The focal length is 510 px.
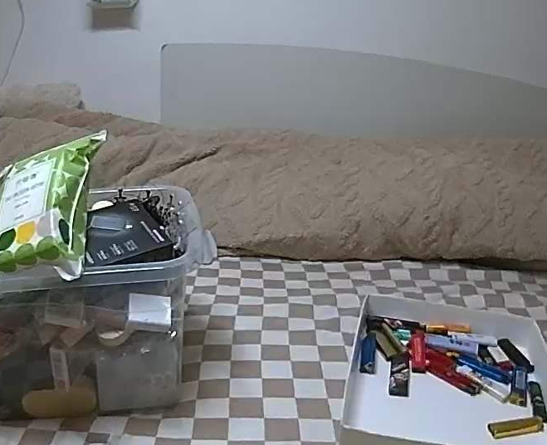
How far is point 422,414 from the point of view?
55.8 centimetres

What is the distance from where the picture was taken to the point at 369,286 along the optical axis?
88.4 centimetres

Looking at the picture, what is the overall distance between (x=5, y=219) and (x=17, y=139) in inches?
23.67

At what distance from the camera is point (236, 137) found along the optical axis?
1.12m

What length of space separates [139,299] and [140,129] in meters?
0.73

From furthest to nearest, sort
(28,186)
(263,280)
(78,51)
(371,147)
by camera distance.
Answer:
(78,51) > (371,147) > (263,280) > (28,186)

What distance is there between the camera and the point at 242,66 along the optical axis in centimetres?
120.7

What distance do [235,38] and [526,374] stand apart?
0.96 metres

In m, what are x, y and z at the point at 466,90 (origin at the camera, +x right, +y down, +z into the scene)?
(0.487, -0.349, 1.214)

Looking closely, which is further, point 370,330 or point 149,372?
point 370,330

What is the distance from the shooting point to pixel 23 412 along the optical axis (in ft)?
1.71

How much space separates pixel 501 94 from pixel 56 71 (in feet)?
3.70

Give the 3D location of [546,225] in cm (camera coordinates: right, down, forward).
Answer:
(54.1, -1.7, 91.9)

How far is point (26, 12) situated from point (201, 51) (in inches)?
18.85

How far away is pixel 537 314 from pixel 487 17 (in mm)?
767

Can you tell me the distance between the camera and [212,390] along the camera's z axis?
59.3cm

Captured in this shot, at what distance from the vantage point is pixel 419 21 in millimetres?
1168

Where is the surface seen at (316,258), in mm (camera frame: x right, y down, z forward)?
(82, 68, 977)

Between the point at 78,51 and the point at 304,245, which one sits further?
the point at 78,51

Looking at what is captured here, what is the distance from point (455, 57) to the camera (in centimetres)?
119.2

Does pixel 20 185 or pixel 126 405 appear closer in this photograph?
pixel 20 185

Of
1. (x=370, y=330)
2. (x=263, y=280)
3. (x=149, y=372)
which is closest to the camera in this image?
(x=149, y=372)

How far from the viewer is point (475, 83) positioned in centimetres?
120.7
